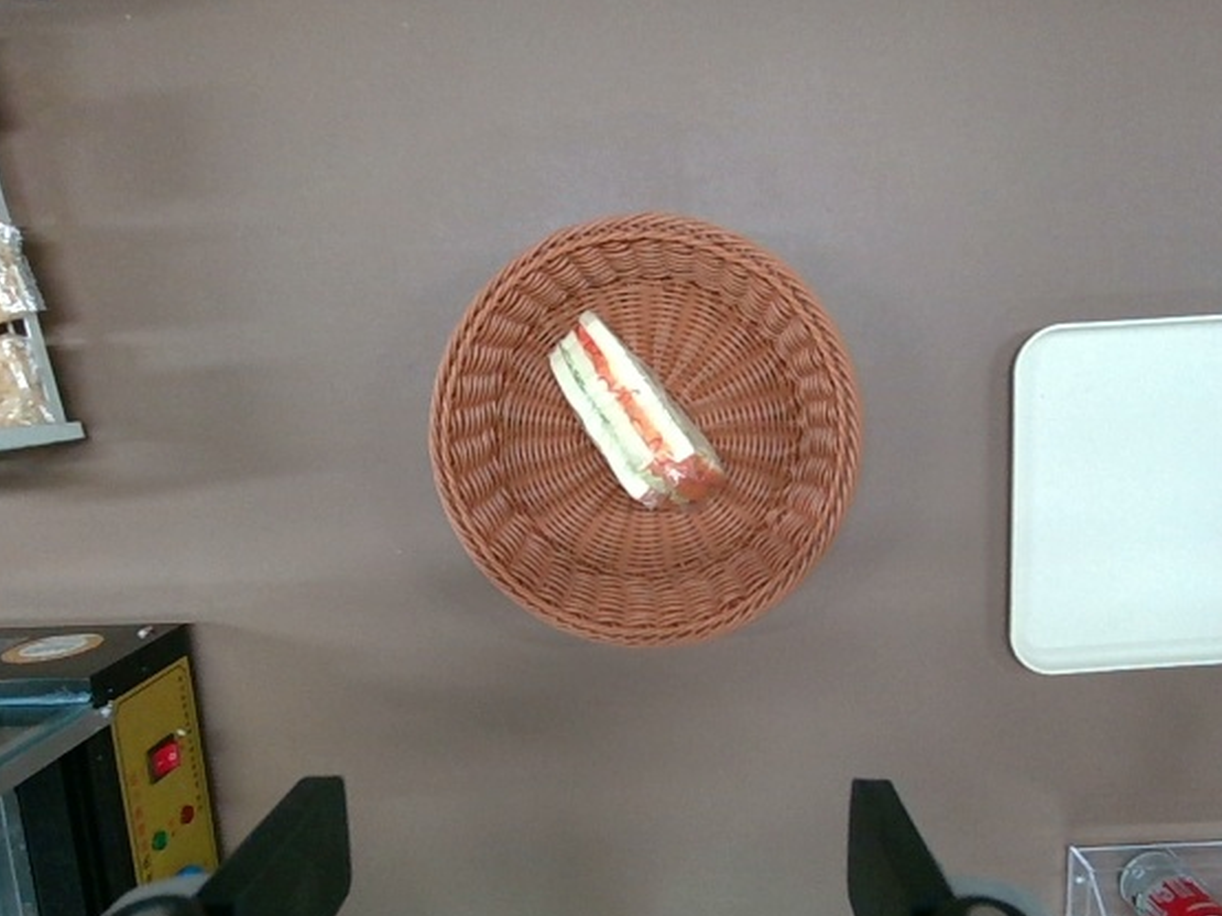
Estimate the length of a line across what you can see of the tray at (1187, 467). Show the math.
Actual size: about 26.5 cm
Edge pixels: (1188, 318), (1188, 663)
Size in pixels = 663 - 318 = 345 px
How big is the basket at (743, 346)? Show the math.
Actual size: about 29.3 cm
Edge pixels: (645, 214), (645, 644)
Size in pixels = 644 - 214 = 430 px
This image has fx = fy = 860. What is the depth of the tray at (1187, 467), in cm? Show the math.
Depth = focal length * actual size / size in pixels = 860 * 26.5 / 345 = 66.1 cm
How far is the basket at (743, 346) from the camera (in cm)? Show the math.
Depth = focal length * actual size / size in pixels = 860 * 29.3 / 430 = 58.6 cm
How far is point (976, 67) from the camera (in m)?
0.588
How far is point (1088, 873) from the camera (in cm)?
69.2
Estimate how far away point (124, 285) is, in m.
0.617
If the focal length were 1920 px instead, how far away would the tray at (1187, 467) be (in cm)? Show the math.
Depth = focal length * actual size / size in pixels = 1920 * 26.5 / 345 = 147.5 cm
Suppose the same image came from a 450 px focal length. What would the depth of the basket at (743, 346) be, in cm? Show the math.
Depth = focal length * actual size / size in pixels = 450 * 29.3 / 430 = 30.7 cm
